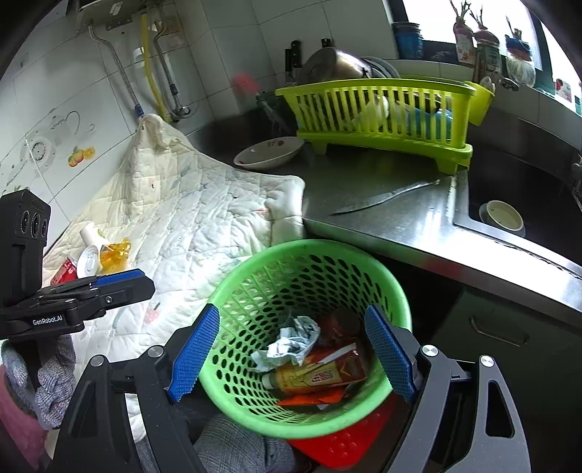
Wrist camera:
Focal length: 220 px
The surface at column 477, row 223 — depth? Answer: 23.6 centimeters
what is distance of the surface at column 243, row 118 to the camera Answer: 64.2 centimeters
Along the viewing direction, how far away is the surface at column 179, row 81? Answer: 54.7 centimeters
